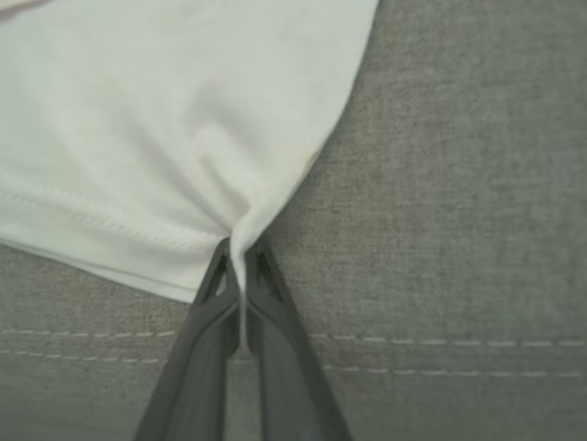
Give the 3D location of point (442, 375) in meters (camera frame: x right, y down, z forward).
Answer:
(0.032, 0.034, 0.087)

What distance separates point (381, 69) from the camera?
87 millimetres

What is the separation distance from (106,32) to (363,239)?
0.09 m

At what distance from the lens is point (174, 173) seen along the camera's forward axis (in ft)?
0.29

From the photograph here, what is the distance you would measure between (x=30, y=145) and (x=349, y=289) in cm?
9.1

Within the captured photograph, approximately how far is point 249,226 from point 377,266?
2.9 cm

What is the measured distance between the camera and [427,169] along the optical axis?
0.08 m

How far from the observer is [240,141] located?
0.09 meters

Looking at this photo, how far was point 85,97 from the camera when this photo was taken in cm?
9.1

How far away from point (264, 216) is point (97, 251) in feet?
0.15

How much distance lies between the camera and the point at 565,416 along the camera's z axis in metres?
0.09

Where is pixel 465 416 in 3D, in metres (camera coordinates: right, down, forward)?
(0.039, 0.045, 0.090)

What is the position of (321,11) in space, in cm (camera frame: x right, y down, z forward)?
(0.6, -4.9, 8.8)

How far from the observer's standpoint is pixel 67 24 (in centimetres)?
9.3

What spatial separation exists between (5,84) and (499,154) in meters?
0.13

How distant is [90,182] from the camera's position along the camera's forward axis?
0.291 feet

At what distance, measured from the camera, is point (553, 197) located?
80 millimetres

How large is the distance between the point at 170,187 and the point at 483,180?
70mm
